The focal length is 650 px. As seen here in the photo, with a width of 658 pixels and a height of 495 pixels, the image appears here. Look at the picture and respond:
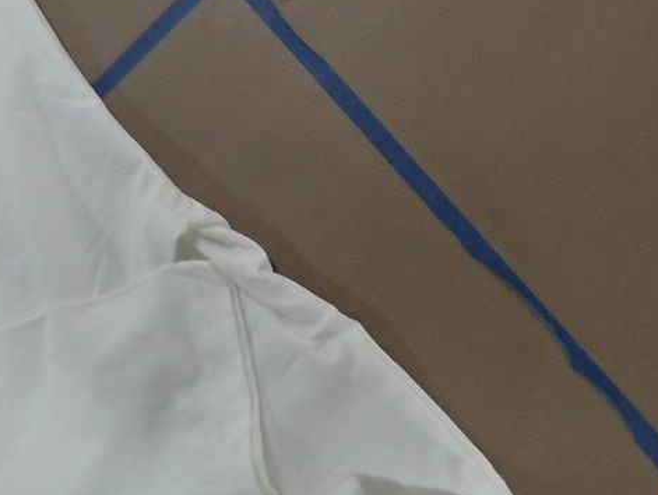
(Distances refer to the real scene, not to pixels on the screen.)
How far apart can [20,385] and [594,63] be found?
324 millimetres

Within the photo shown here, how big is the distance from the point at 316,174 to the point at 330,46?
0.064 meters

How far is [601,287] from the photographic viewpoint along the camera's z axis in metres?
0.296

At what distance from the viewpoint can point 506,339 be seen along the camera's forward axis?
0.302m

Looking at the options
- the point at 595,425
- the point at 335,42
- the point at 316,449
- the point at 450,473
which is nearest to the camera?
the point at 450,473

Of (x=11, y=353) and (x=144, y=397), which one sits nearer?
(x=144, y=397)

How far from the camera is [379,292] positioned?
31.1 centimetres

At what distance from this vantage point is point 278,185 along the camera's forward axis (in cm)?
32.1

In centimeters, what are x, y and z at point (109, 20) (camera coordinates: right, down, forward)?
(-11.7, -12.2, 33.7)

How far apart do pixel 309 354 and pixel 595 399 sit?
0.130 meters

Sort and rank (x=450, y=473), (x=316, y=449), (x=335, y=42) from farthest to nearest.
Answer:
(x=335, y=42) > (x=316, y=449) > (x=450, y=473)

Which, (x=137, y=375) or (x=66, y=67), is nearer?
(x=137, y=375)

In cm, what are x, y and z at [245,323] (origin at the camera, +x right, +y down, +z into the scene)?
(-3.8, 3.4, 28.9)

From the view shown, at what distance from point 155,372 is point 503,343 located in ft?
0.526

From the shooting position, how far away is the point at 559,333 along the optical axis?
298 mm

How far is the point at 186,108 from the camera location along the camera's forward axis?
32.9cm

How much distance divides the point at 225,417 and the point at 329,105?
6.12 inches

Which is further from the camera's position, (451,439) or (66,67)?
(66,67)

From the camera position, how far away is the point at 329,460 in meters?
0.272

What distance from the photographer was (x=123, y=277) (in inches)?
12.26

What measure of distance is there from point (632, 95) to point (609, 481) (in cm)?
17.2

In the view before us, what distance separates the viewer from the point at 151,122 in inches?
13.06

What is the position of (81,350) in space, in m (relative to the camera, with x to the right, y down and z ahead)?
(-0.121, 0.050, 0.312)
